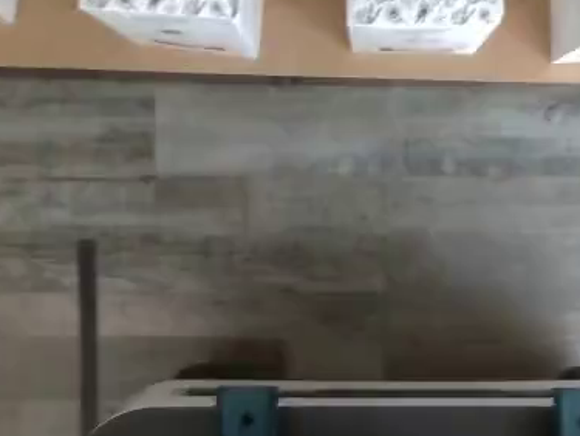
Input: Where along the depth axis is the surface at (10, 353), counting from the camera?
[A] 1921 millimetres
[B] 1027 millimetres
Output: B
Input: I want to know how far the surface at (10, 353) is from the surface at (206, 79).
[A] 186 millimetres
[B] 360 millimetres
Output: B
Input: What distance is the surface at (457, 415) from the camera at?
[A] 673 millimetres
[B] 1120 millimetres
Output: A
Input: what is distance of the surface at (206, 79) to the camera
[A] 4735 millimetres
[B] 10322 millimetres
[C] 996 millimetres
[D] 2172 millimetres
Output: C
